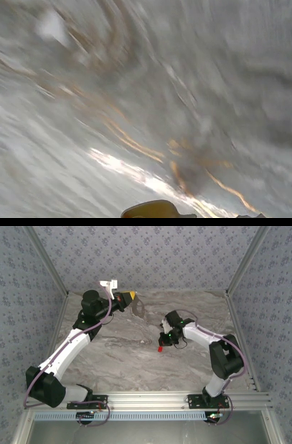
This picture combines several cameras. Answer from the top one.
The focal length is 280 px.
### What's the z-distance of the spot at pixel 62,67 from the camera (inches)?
6.6 in

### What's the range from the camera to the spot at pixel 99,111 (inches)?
6.4 in

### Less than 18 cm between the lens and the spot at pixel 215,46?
Yes

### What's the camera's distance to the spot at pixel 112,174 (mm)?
165 mm

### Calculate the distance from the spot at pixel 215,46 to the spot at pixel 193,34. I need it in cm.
1.1 cm

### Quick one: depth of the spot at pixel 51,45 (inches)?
6.6 in

